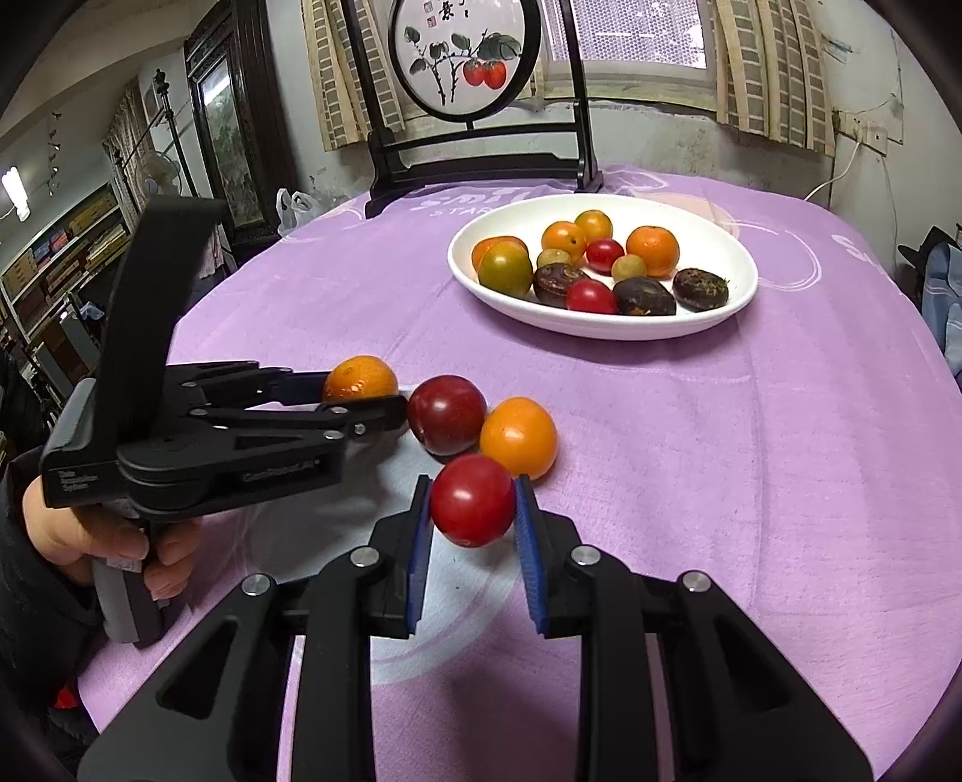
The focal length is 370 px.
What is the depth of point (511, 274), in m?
0.228
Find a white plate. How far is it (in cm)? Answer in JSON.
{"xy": [709, 248], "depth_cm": 26.7}
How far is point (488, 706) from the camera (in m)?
0.098
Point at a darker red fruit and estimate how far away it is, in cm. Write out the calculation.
Location: (445, 408)
Edges: (422, 383), (472, 445)
Apparent span = sqrt((472 - 422)^2 + (445 - 383)^2) = 80 px
Physical span ≈ 3.7 cm
Depth = focal length * physical span / apparent span = 370 * 3.7 / 80 = 17.1 cm
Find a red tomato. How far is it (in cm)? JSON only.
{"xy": [472, 495], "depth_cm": 10.4}
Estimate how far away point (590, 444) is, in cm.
17.4
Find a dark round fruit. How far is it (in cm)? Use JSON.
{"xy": [639, 294], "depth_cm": 20.4}
